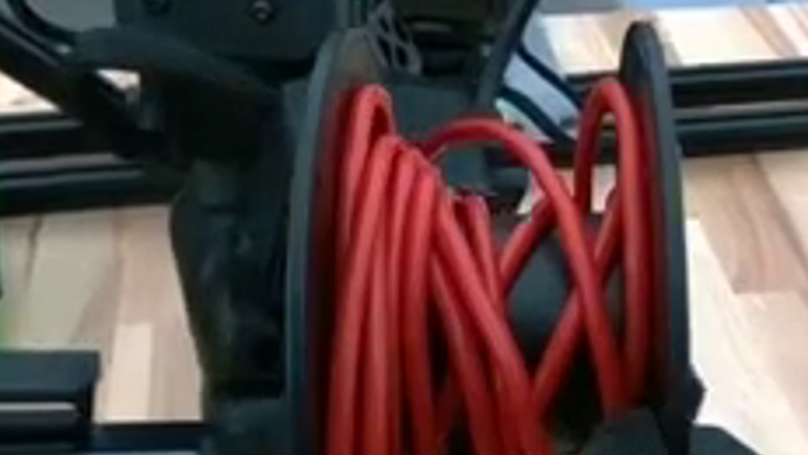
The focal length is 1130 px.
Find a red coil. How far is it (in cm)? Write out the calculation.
Pixel: (438, 393)
Edge pixels: (334, 330), (652, 330)
Size in the image = 652 - 334 = 318 px
Real size ≈ 3.3 cm
Distance = focal length * real size / size in the image = 1130 * 3.3 / 318 = 11.7 cm
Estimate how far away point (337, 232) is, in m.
0.12
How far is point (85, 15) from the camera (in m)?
2.30
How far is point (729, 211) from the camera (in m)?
0.64
